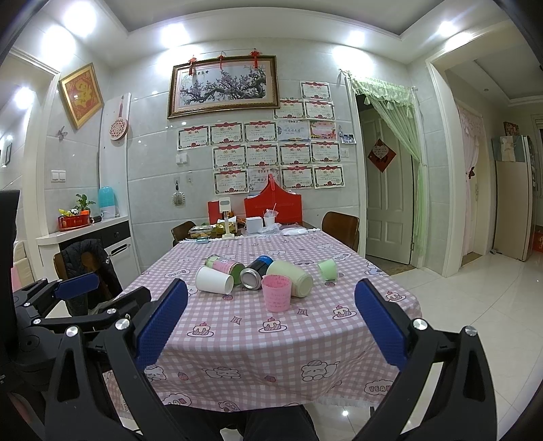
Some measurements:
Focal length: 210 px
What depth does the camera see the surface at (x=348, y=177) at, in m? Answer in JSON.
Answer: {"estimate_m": 1.748}
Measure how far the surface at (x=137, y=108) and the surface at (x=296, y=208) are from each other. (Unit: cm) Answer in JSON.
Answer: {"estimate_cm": 171.5}
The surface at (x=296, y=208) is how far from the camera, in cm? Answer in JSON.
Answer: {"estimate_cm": 151.2}
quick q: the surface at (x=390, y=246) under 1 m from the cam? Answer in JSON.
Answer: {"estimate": false}
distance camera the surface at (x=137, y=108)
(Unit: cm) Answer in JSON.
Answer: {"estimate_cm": 144.6}
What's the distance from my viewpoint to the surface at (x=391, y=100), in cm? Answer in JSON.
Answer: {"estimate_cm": 164.5}
